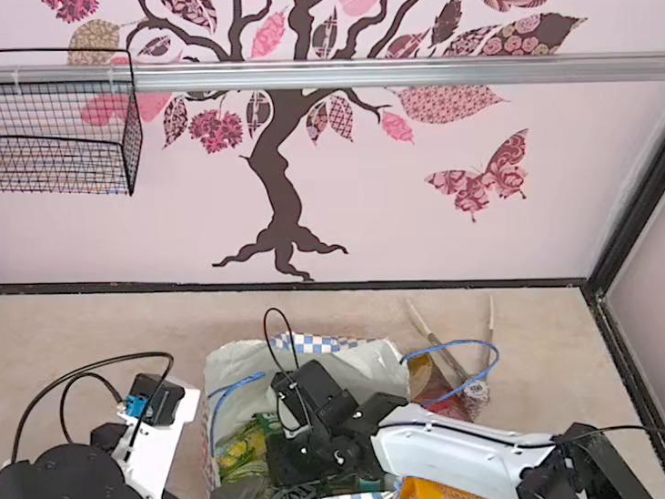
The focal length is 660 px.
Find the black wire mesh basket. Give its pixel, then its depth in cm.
(10, 116), 95.7 cm
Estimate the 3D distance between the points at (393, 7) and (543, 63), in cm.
23.6
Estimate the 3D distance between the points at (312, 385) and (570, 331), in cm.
65.0
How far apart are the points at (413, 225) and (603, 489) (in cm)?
73.3
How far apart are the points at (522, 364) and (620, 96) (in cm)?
44.1
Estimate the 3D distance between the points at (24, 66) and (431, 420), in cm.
74.4
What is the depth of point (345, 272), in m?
1.26
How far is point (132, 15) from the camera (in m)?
0.89
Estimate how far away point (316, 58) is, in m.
0.95
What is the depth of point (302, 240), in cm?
121.3
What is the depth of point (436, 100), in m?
1.01
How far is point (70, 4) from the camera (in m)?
0.88
